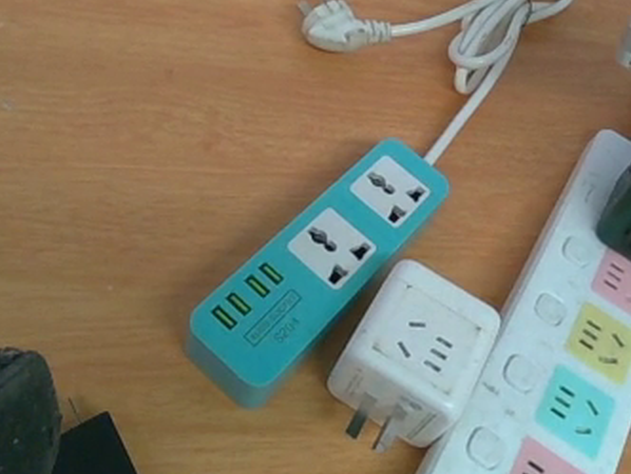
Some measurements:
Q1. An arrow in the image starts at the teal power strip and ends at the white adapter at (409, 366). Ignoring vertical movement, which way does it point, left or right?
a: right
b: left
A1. a

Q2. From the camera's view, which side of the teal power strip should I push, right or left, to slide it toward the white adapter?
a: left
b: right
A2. a

